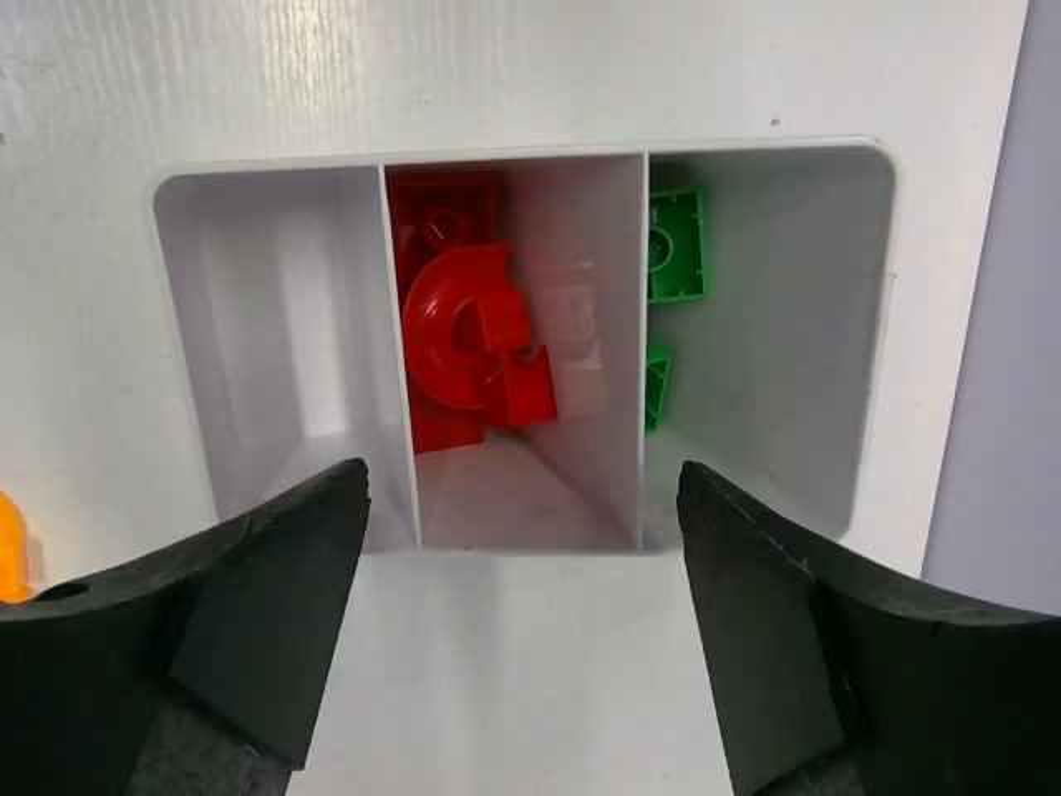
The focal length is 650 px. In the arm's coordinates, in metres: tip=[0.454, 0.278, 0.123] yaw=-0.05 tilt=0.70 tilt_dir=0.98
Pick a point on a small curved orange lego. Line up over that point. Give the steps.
Small curved orange lego: at (12, 559)
Spot straight below the gripper: (455, 406)
Error right in the image ≈ -0.135 m
Error up in the image ≈ -0.050 m
Image right, in the arm's axes = (cos(yaw), sin(yaw)) = (cos(-0.05), sin(-0.05)) = (0.999, -0.050)
Image up, in the arm's axes = (-sin(yaw), cos(yaw)) = (0.050, 0.999)
Move = error right × image right + error up × image up = -0.135 × (0.999, -0.050) + (-0.050) × (0.050, 0.999) = (-0.137, -0.043) m
New position = tip + move = (0.454, 0.278) + (-0.137, -0.043) = (0.317, 0.235) m
Length of the move = √((-0.137)² + (-0.043)²) = 0.144 m
Lined up to begin with (within 0.02 m)? 0.144 ≥ 0.02, so no
